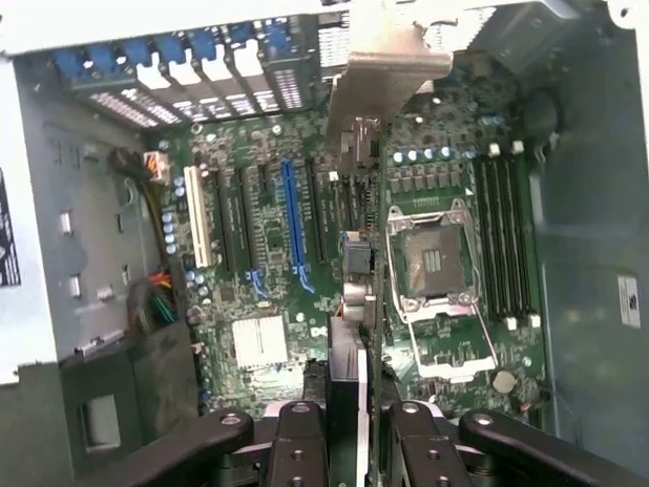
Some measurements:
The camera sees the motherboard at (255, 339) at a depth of 358 millimeters.
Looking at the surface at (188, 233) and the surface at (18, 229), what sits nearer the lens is the surface at (18, 229).
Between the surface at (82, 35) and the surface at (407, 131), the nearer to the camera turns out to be the surface at (82, 35).
